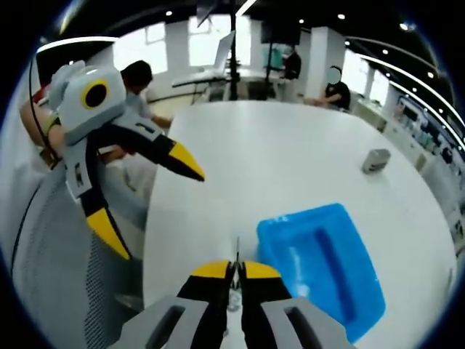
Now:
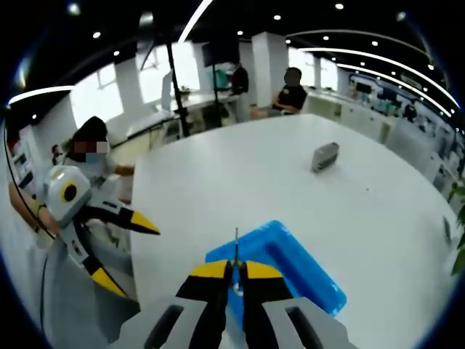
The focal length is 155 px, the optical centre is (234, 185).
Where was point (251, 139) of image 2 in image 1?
[305, 120]
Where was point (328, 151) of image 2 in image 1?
[381, 156]
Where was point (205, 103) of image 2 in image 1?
[253, 78]
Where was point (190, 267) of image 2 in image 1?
[223, 235]
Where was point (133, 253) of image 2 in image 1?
[152, 202]
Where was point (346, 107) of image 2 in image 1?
[390, 126]
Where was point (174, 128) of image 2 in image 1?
[218, 95]
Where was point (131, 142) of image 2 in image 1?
[170, 100]
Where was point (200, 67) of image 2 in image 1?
[255, 43]
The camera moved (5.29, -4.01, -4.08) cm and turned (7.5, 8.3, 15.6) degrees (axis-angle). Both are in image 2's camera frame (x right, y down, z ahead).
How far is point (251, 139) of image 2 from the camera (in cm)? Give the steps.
Same point in image 1: (305, 120)
Lens distortion: too large to triangulate
Depth: about 59.9 cm
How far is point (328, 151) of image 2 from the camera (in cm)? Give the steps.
Same point in image 1: (381, 156)
Lens distortion: too large to triangulate
Depth: about 36.7 cm
